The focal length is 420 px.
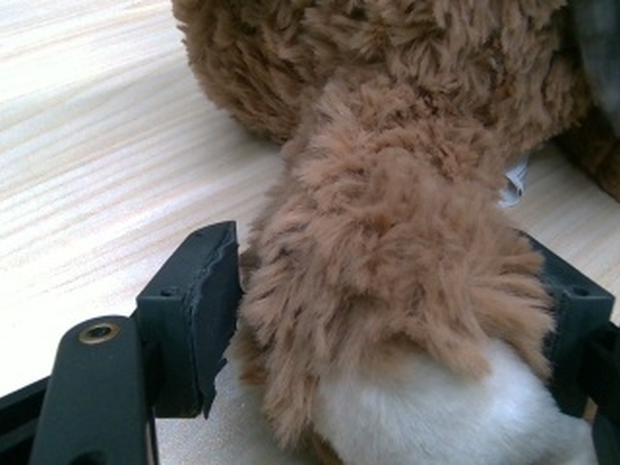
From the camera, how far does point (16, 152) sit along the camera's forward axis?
163mm

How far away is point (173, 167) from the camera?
0.158m

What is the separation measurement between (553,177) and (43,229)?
18.2cm

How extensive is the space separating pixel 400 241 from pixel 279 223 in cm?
2.2

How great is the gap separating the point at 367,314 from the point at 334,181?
28mm

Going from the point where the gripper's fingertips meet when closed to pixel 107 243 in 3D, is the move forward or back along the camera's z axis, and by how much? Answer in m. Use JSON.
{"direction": "forward", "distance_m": 0.025}

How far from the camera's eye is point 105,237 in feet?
0.457

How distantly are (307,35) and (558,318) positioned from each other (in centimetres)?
8.3

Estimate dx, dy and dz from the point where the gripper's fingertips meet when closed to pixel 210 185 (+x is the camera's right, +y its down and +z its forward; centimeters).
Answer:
(-4.8, -2.5, 3.9)

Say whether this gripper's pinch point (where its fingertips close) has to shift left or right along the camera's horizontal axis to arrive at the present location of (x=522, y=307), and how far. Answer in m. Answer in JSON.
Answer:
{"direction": "right", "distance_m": 0.020}

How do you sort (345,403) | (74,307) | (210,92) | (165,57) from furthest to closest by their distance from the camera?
(165,57), (210,92), (74,307), (345,403)

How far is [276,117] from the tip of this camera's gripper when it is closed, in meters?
0.057

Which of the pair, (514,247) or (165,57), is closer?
(514,247)

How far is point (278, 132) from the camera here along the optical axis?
0.148 metres

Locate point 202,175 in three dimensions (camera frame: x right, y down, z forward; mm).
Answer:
(-40, -21, 156)

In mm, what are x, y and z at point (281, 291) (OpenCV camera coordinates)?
(-5, 10, 70)

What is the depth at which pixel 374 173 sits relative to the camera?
7.7 cm

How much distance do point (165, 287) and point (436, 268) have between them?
4.3 centimetres

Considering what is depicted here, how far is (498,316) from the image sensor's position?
6.0 centimetres

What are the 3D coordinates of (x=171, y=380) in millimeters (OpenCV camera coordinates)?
(-22, 24, 68)

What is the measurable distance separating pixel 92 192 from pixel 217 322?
9.9 cm

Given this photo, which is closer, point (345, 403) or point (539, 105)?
point (345, 403)

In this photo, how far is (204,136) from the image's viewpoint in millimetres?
168

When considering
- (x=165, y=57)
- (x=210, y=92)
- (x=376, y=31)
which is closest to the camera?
(x=376, y=31)

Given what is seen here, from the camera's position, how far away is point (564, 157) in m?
0.161

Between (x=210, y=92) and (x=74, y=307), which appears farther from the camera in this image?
(x=210, y=92)

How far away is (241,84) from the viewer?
13.9 cm
